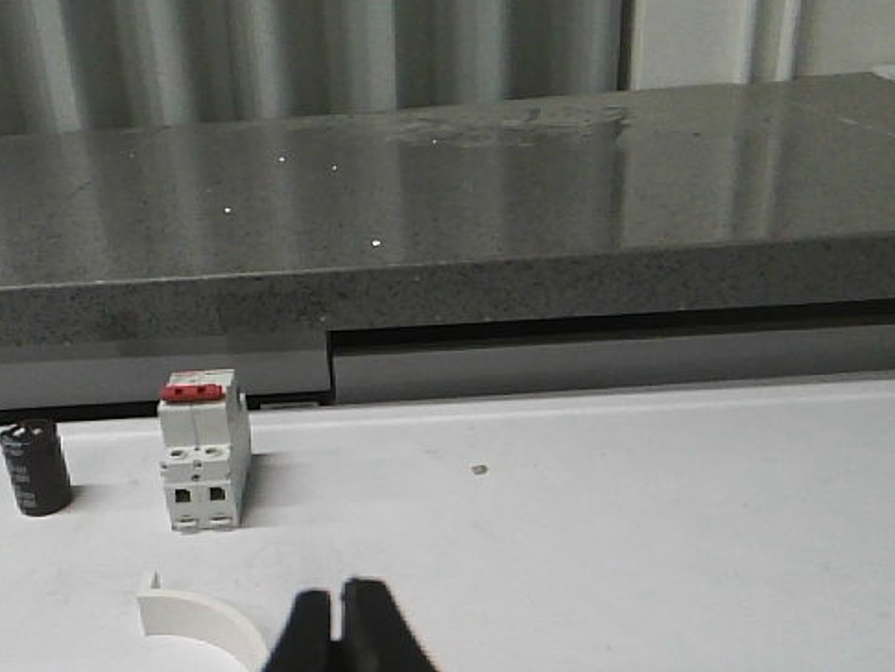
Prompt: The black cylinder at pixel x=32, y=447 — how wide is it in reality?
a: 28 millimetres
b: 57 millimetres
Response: a

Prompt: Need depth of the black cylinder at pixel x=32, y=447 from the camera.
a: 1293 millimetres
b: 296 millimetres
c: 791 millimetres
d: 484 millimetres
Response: d

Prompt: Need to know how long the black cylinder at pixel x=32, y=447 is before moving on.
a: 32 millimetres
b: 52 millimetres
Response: b

